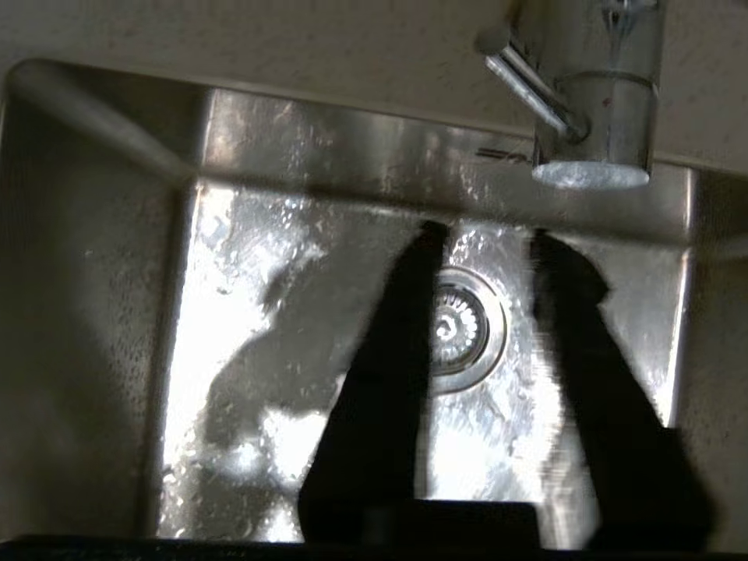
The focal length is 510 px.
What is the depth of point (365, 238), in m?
0.456
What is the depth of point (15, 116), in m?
0.242
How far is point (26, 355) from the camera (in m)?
0.257
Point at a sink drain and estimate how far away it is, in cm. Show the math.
Location: (468, 316)
Endpoints: (466, 387), (471, 273)
Size in pixels = sqrt((471 - 466)^2 + (387 - 273)^2) = 114 px
Real size ≈ 10.6 cm
Depth = focal length * real size / size in pixels = 510 * 10.6 / 114 = 47.4 cm
